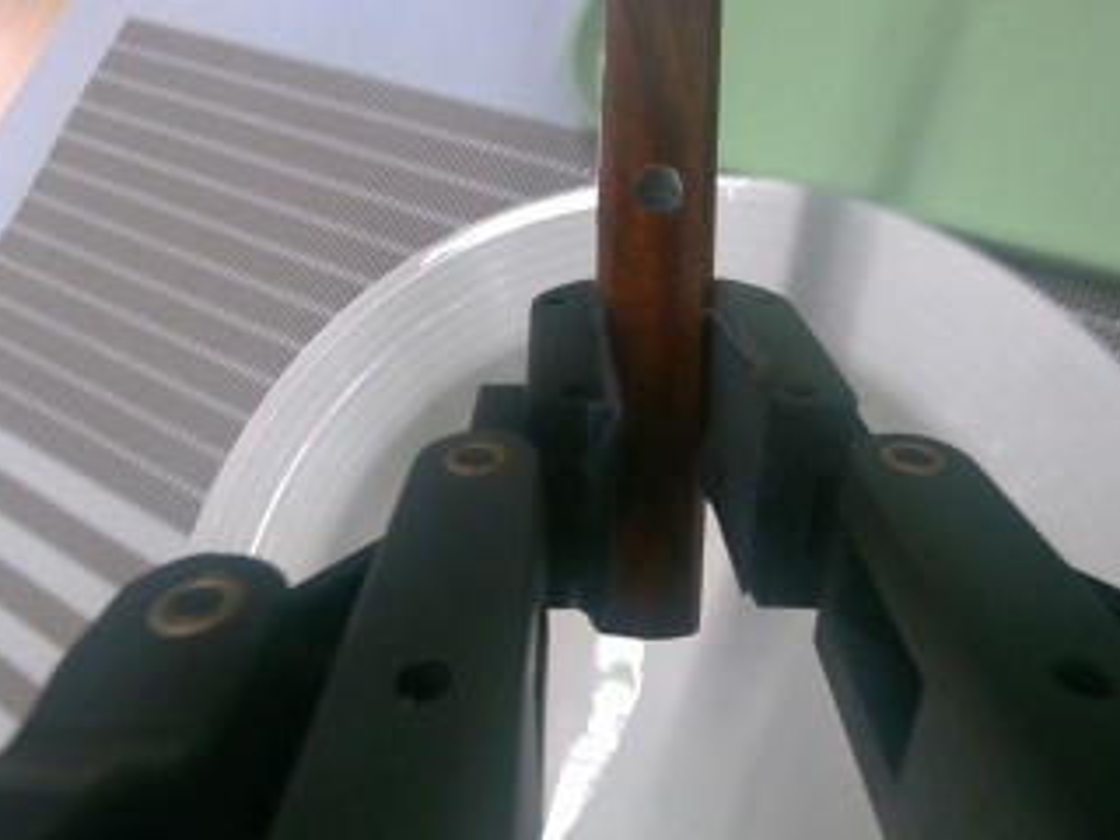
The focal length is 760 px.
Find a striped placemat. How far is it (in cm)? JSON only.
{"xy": [253, 173], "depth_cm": 24.3}
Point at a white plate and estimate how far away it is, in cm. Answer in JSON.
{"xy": [974, 372], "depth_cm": 14.2}
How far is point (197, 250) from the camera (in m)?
0.24
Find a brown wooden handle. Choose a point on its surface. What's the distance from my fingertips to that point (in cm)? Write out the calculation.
Where the fingertips would meet: at (635, 387), depth ≈ 10.8 cm
Brown wooden handle: at (659, 78), depth ≈ 8.7 cm
Forward = object depth − fingertip depth = 8.7 − 10.8 = -2.1 cm
Right of the fingertips ≈ 0.2 cm
Down from the fingertips ≈ -3.5 cm
Straight-line distance = √(forward² + right² + down²) = √((-2.1)² + 0.2² + (-3.5)²) = 4.1 cm
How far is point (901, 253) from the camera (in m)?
0.15
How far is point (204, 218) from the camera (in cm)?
24.4
